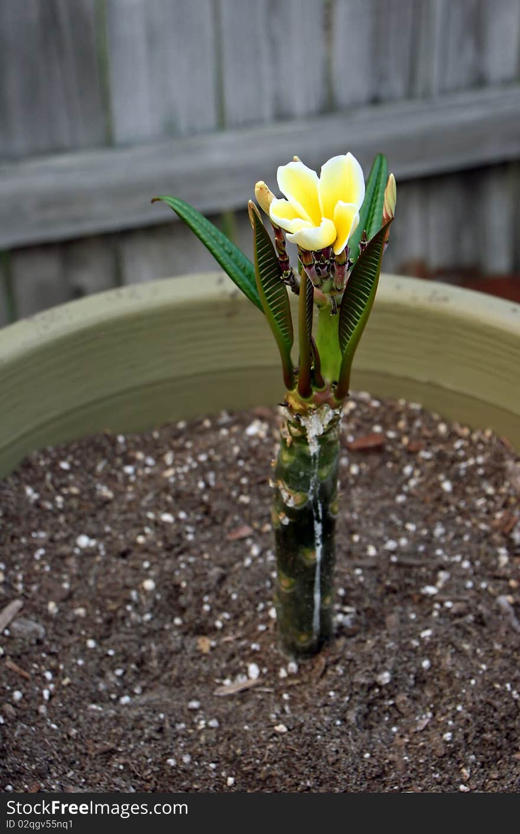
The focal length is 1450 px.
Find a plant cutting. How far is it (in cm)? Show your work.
Location: (322, 365)
Opposite edges: (301, 653), (313, 173)
Size in the image = √((313 − 301)² + (653 − 173)²) = 480 px
Physical size ≈ 32.0 cm
Distance = focal length × physical size ÷ size in the image = 1450 × 32.0 ÷ 480 = 96.7 cm
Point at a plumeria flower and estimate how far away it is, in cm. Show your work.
Location: (318, 203)
Opposite edges: (271, 219), (364, 186)
Size in the image = √((364 − 271)² + (219 − 186)²) = 99 px
Physical size ≈ 6.0 cm
Distance = focal length × physical size ÷ size in the image = 1450 × 6.0 ÷ 99 = 87.9 cm
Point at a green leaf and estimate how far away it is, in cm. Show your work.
Location: (272, 293)
Opposite edges: (251, 203), (291, 390)
Size in the image = √((291 − 251)² + (390 − 203)²) = 191 px
Physical size ≈ 12.3 cm
Distance = focal length × physical size ÷ size in the image = 1450 × 12.3 ÷ 191 = 93.4 cm
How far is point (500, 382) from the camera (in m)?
1.23
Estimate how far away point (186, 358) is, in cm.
129.2
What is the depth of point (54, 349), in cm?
121.1
